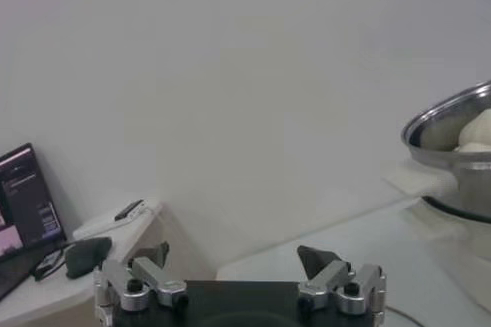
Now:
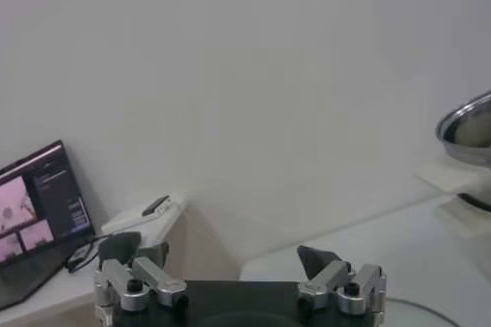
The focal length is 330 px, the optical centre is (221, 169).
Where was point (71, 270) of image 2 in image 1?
[38, 278]
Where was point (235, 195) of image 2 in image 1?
[210, 199]
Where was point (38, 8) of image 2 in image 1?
[5, 6]
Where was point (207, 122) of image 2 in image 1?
[181, 125]
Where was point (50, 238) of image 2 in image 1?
[19, 245]
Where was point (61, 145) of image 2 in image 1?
[30, 148]
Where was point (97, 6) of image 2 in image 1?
[68, 6]
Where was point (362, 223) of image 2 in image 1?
[335, 226]
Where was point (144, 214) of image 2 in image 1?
[117, 219]
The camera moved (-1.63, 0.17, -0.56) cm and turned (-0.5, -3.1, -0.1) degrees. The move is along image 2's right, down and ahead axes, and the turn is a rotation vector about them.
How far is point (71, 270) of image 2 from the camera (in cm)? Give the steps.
Match in image 1: (38, 278)
Lens distortion: small
Corrected for the turn = (38, 278) rotated by (0.5, 3.1, 0.1) degrees = (61, 272)
Disparity in x = 61 - 71 = -10 px
Pixels from centre = 61 - 221 = -160 px
Depth = (focal length · move right - pixels from centre · move ahead) / disparity = (330 · (-1.63) - (-160) · (-0.56)) / (-10) = (-537.9 - 89.6) / (-10) = -627.5 / (-10) = 62.8 cm
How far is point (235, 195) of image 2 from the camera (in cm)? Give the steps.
Match in image 1: (210, 199)
Lens distortion: small
Corrected for the turn = (210, 199) rotated by (0.5, 3.1, 0.1) degrees = (228, 196)
Disparity in x = 228 - 235 = -7 px, too small to triangulate
Depth ≈ 77.2 cm
